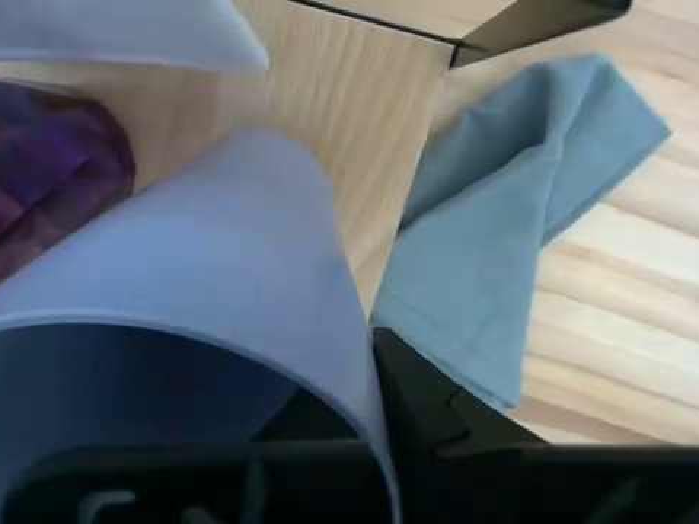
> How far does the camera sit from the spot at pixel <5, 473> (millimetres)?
Somewhere near 92 mm.
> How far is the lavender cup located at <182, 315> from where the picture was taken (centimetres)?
About 6.2 cm.
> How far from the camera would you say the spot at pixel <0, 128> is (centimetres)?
Somewhere near 13.1 cm.
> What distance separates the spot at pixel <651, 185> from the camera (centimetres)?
Depth: 23.4 cm.
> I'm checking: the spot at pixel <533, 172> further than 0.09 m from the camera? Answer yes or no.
Yes
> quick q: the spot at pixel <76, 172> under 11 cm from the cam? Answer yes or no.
No
